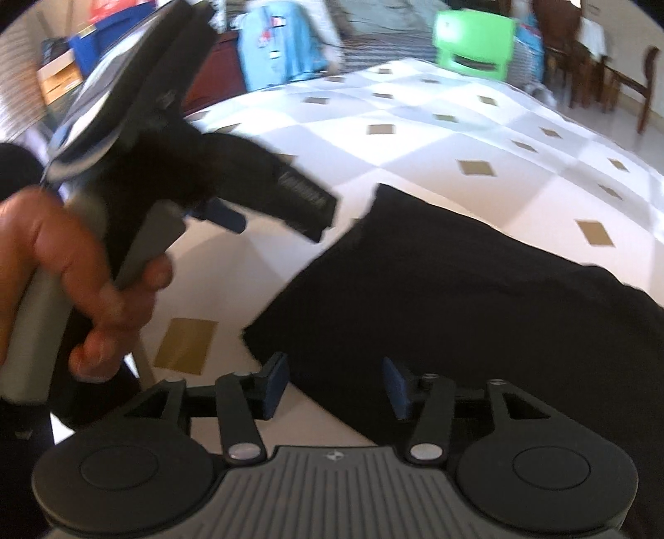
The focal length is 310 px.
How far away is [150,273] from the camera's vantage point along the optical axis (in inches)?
5.24

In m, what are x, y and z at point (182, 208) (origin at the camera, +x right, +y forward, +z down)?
(-0.081, 0.148, -0.042)

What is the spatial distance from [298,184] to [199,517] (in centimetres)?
13.1

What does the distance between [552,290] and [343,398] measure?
16.9cm

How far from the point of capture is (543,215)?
27.3 centimetres

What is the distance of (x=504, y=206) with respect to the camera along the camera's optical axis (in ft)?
0.946

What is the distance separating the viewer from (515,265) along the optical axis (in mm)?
214

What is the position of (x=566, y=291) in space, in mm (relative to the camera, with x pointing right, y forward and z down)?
(173, 183, 3)

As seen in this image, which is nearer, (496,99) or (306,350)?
(306,350)

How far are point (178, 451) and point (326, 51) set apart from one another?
36.39 inches

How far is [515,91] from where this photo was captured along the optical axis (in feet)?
2.010

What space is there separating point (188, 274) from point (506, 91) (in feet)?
2.840

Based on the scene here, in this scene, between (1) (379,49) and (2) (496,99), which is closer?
(2) (496,99)

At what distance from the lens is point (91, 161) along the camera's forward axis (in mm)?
80

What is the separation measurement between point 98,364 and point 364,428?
0.141 meters

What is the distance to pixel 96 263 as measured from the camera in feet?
0.303

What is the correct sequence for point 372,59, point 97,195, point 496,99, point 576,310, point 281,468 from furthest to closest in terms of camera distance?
1. point 372,59
2. point 496,99
3. point 576,310
4. point 97,195
5. point 281,468

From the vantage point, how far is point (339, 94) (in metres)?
0.570

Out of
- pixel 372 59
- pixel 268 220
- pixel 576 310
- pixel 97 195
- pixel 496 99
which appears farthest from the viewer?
pixel 372 59

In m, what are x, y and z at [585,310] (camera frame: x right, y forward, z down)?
(0.181, 0.168, 0.016)

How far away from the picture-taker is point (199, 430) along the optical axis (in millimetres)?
169

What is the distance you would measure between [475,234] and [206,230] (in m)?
0.254

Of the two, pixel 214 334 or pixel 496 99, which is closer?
pixel 214 334
